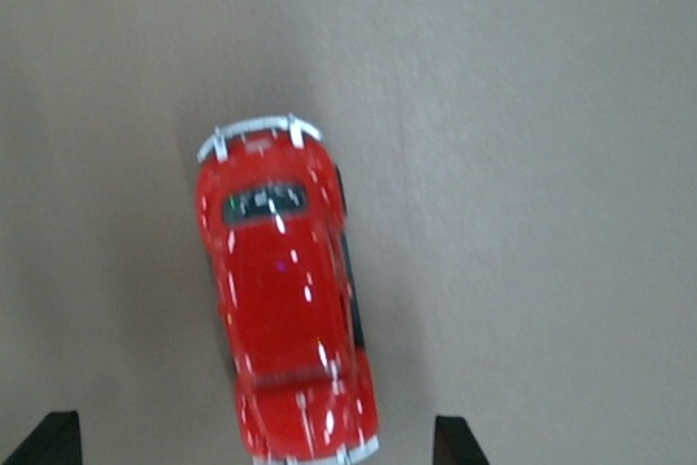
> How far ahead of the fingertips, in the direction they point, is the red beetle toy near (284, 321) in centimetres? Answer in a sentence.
I'd say 1.4 centimeters.
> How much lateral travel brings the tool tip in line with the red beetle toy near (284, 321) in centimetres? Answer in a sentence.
That's 0.6 centimeters right.
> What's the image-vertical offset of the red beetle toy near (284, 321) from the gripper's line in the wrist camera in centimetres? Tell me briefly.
Should be 2.7 centimeters up.
